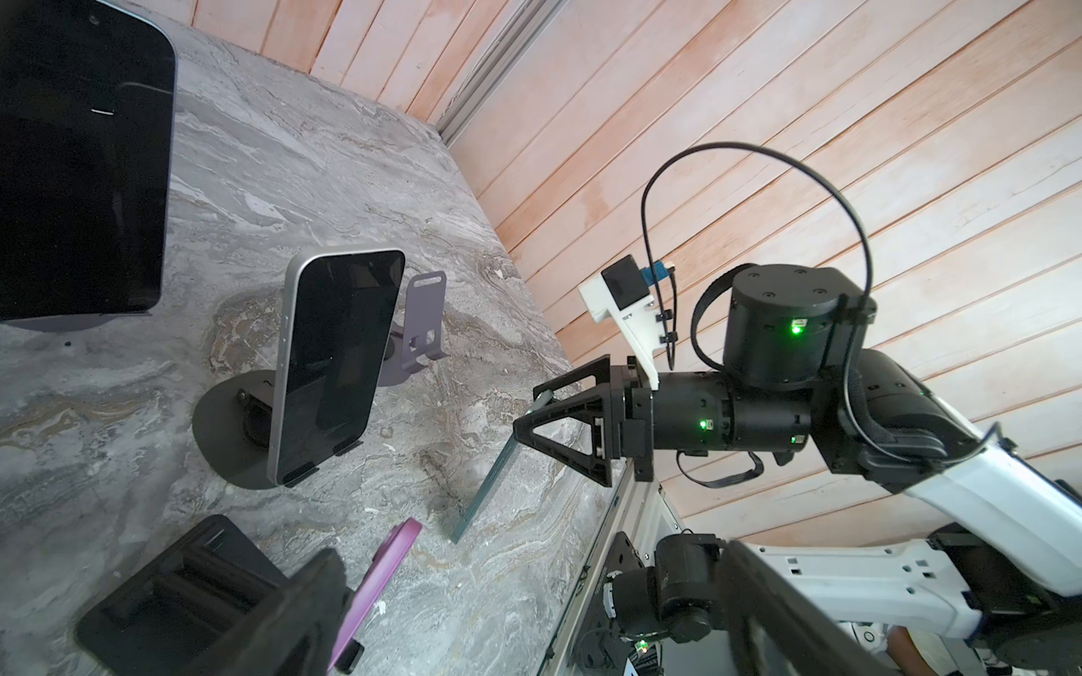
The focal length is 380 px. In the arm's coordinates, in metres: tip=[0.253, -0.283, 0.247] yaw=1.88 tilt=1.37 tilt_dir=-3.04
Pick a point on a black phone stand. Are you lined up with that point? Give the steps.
Black phone stand: pixel (200, 587)
Going straight down, the gripper lands at: (233, 674)
Error right in the picture ≈ -0.040 m
Error up in the picture ≈ 0.024 m
Picture right, in the arm's axes = (cos(yaw), sin(yaw)) = (cos(1.88), sin(1.88)) = (-0.304, 0.953)
Picture up, in the arm's axes = (-sin(yaw), cos(yaw)) = (-0.953, -0.304)
Move = error right × picture right + error up × picture up = -0.040 × (-0.304, 0.953) + 0.024 × (-0.953, -0.304) = (-0.011, -0.045) m
Target = tip + move = (0.253, -0.283) + (-0.011, -0.045) = (0.242, -0.328) m
Length of the move = √((-0.011)² + (-0.045)²) = 0.046 m
Lined up (within 0.02 m)? 0.046 ≥ 0.02, so no
